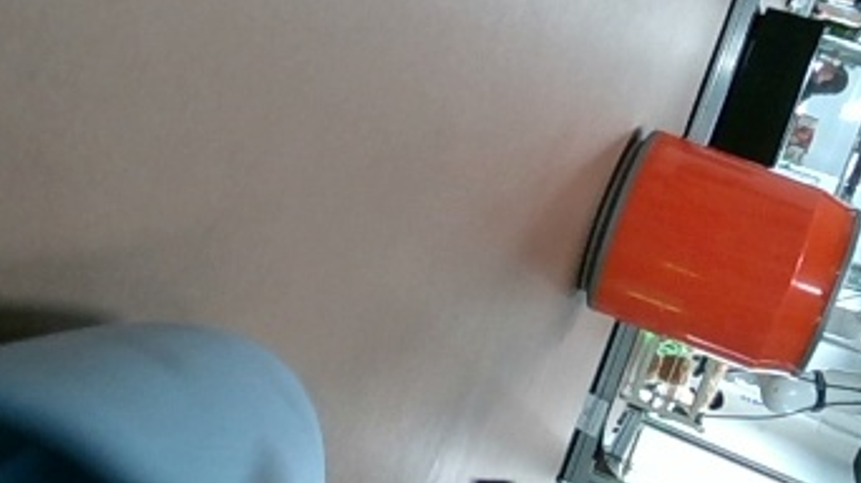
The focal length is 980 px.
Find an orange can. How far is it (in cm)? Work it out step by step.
Location: (718, 255)
Endpoints: (685, 339), (752, 165)
Size in the image = √((752 - 685)² + (339 - 165)²) = 186 px
Real size ≈ 16.2 cm
Depth = focal length × real size / size in the image = 980 × 16.2 / 186 = 85.4 cm
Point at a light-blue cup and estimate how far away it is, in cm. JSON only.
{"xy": [36, 479], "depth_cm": 18.6}
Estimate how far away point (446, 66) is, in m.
0.358
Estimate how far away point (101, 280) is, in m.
0.206
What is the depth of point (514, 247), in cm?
58.1
